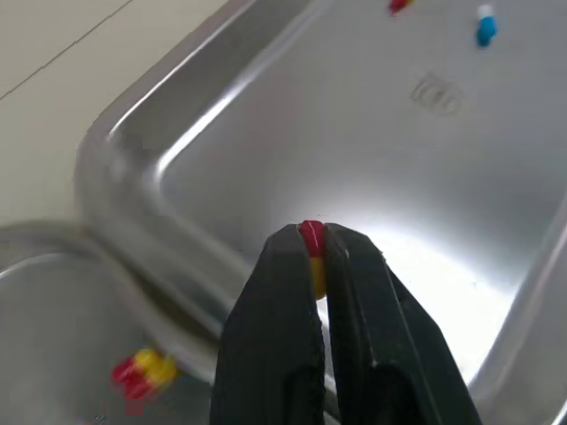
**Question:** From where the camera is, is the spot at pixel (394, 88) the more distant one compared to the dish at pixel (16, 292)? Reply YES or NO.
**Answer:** YES

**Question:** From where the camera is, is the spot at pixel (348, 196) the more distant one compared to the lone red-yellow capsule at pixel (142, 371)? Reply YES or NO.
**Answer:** YES

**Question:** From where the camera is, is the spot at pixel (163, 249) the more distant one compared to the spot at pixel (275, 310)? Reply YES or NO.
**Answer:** YES

